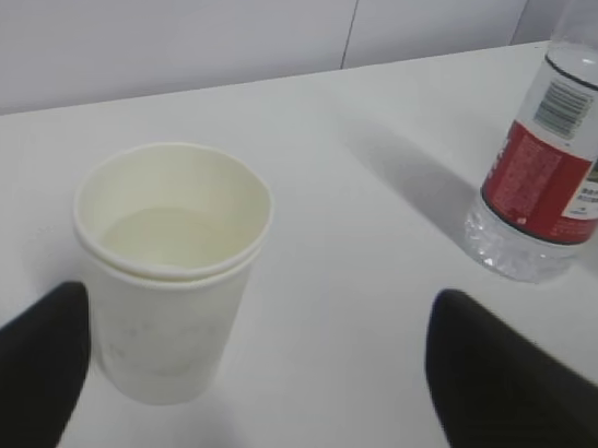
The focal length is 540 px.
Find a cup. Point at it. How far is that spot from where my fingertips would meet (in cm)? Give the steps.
Where the fingertips would meet: pixel (264, 310), depth ≈ 12.0 cm
Cup: pixel (173, 216), depth ≈ 22.7 cm
Ahead = object depth - fingertip depth = 22.7 - 12.0 = 10.7 cm
Right of the fingertips ≈ -3.7 cm
Down from the fingertips ≈ -1.1 cm
Total distance = √(ahead² + right² + down²) = √(10.7² + (-3.7)² + (-1.1)²) = 11.4 cm
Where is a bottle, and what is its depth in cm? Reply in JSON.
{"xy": [537, 208], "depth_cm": 28.3}
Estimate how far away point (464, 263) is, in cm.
32.1
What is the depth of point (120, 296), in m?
0.17
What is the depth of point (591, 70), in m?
0.25
